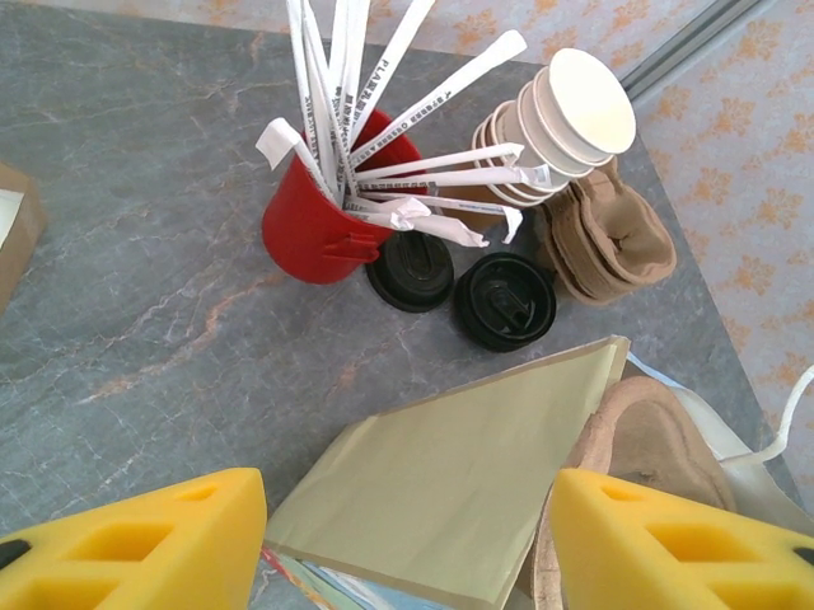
If every pixel's x is replaced by the image width minus x, which side of the red cup at <318, 244> does the brown cup carrier at <640, 439> land on, left or right?
(1) left
(2) right
1
If I tell someone to run a cable straight from the camera to one object, which needs less cable, the brown cup carrier at <640, 439> or the red cup at <318, 244>?
(1) the brown cup carrier
(2) the red cup
1
Would the test x < width / 2 evaluate to true for the brown cup carrier at <640, 439>?
(1) yes
(2) no
2
For someone facing the lens head-on, which arm, left or right, would have to reach across their body to touch the paper bag at <20, 210>?
(1) left
(2) right
1
Suppose a robot must pull the paper bag at <20, 210>, not push it, so it lines up with the image centre. Which side of the paper bag at <20, 210> should the gripper hold, right or left?
(1) left
(2) right
2
